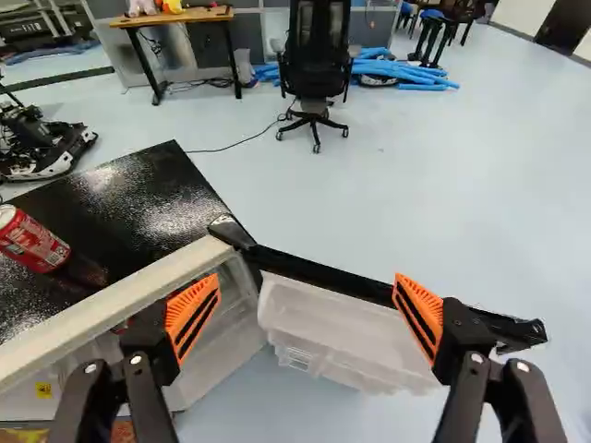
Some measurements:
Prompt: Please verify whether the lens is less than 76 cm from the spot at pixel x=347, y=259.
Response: No.

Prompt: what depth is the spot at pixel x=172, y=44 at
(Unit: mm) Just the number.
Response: 2358

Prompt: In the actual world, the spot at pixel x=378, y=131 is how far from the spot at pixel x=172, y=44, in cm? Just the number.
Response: 242.5

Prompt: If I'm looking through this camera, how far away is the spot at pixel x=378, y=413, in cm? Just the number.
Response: 86.8

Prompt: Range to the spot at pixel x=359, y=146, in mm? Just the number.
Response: 1973

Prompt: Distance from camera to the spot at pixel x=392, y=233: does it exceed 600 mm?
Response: Yes.

